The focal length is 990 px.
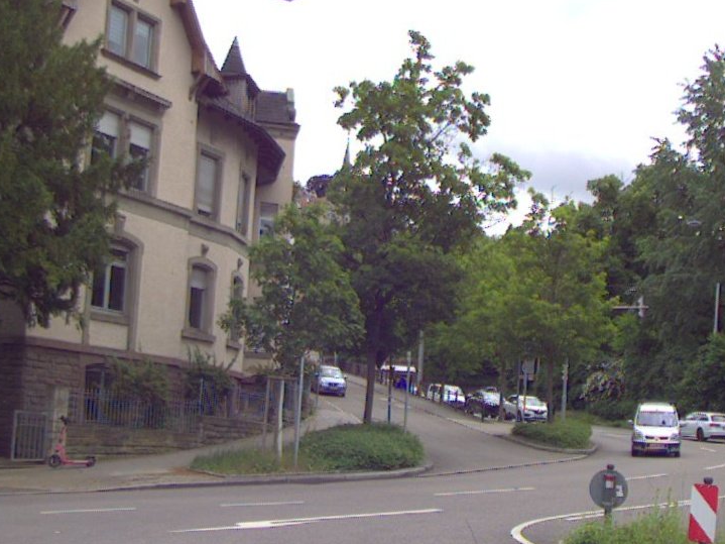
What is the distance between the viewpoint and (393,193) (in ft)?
99.6

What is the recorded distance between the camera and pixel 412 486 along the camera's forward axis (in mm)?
18086

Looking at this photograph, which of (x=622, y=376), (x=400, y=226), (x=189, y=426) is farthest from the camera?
(x=622, y=376)

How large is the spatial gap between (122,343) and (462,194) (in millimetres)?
10867

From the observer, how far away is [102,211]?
23.3 metres

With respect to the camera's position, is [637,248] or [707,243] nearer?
[707,243]

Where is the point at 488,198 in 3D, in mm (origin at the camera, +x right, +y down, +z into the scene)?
(3741, -2080, 30365)

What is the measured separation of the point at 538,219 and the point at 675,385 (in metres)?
32.9

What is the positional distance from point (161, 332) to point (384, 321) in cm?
712

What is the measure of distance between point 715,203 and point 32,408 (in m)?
52.2

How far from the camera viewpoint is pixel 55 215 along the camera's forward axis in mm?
22711

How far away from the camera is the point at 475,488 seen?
17661 millimetres

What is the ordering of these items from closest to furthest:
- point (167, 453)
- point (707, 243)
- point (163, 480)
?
point (163, 480)
point (167, 453)
point (707, 243)

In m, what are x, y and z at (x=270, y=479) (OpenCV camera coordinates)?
(-1.89, 4.07, 19.95)

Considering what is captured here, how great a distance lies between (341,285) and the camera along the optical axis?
2527cm

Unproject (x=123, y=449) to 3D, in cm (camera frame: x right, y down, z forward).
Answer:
(-638, 452, 2592)

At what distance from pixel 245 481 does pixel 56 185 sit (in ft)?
28.3

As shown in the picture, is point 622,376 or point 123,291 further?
point 622,376

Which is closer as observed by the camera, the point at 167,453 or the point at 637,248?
the point at 167,453

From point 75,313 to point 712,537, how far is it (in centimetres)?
1864

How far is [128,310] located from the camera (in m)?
29.4

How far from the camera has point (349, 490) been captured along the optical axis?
17.3 m

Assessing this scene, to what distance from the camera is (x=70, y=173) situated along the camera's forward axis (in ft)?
73.6
